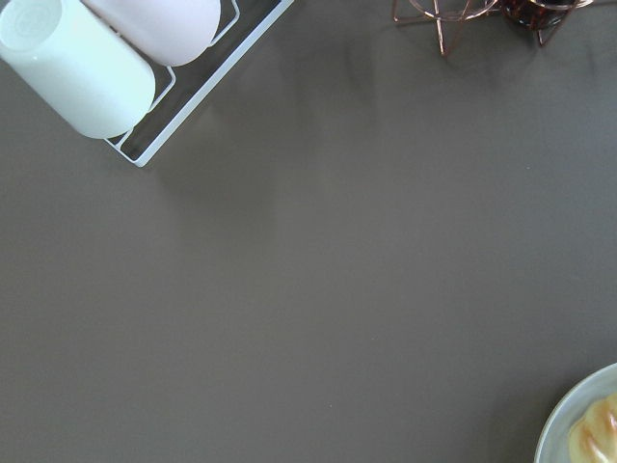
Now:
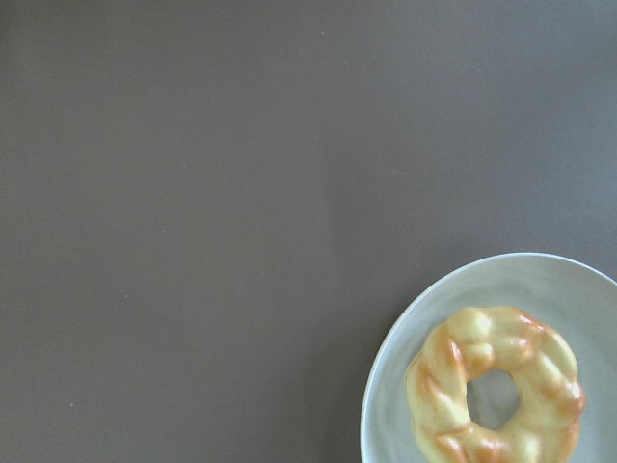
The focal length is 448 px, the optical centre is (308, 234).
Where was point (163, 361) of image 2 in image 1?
[390, 385]
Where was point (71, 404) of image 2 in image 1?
[327, 402]
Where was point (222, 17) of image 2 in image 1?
[456, 150]
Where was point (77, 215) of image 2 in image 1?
[345, 275]
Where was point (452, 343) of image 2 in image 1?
[611, 416]
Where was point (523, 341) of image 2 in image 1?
out of view
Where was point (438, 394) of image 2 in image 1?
[596, 451]
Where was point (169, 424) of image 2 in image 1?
[389, 430]
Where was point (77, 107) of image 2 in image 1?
[352, 203]
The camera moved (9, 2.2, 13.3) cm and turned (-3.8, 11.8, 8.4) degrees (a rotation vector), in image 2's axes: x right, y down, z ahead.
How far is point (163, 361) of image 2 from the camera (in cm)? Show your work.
In image 1: (390, 385)
Lens distortion: small
Without the rotation = (390, 385) rotated by (3.8, -11.8, -8.4) degrees = (315, 344)
Parallax in x = 315 - 163 = 152 px
Pixels from centre = 315 - 308 = 7 px
Depth = (focal length * move right - pixels from centre * move ahead) / parallax = (448 * 9 - 7 * 13.3) / 152 = (4032 - 93.1) / 152 = 3938.9 / 152 = 25.9 cm
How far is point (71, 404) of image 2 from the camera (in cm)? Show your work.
In image 1: (327, 402)
Lens distortion: small
Without the rotation = (327, 402) rotated by (3.8, -11.8, -8.4) degrees = (257, 372)
Parallax in x = 257 - 71 = 186 px
Pixels from centre = 257 - 308 = -51 px
Depth = (focal length * move right - pixels from centre * move ahead) / parallax = (448 * 9 - (-51) * 13.3) / 186 = (4032 - (-678.3)) / 186 = 4710.3 / 186 = 25.3 cm
